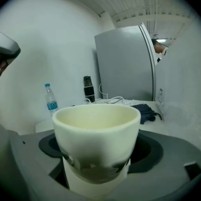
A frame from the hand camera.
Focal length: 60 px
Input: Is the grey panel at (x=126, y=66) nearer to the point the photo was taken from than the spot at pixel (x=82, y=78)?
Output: yes
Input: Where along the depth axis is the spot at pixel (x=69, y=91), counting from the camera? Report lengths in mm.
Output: 446 millimeters
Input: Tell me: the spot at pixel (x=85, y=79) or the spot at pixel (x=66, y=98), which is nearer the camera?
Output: the spot at pixel (x=66, y=98)
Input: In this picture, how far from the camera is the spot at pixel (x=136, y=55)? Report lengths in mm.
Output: 400 millimeters
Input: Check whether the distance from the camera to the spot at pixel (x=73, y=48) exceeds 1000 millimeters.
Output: no
